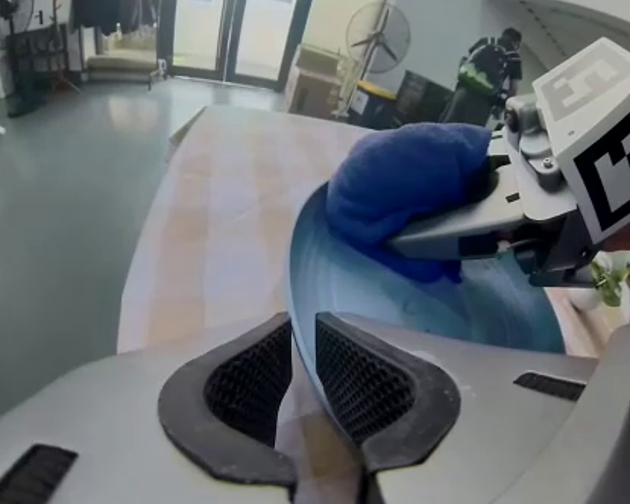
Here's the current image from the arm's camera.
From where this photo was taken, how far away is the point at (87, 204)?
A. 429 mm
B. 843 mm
B. 843 mm
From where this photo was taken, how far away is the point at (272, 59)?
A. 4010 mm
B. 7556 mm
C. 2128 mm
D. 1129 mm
C. 2128 mm
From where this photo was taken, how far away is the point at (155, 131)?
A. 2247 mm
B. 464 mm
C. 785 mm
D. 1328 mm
D. 1328 mm
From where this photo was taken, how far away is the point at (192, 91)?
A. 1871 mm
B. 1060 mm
A. 1871 mm
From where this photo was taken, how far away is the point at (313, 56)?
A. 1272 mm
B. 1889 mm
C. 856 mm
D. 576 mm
B. 1889 mm
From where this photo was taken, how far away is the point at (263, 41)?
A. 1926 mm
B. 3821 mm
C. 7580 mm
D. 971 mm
A. 1926 mm
